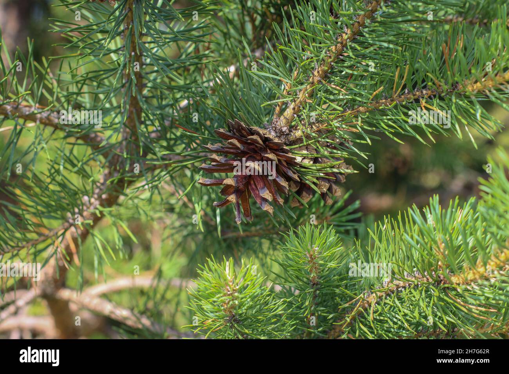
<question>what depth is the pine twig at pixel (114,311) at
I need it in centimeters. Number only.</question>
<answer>36.5</answer>
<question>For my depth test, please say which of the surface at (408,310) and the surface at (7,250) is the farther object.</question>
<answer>surface at (7,250)</answer>
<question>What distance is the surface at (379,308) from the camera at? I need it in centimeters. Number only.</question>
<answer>23.6</answer>
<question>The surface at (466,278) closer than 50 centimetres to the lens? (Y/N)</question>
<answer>Y.</answer>
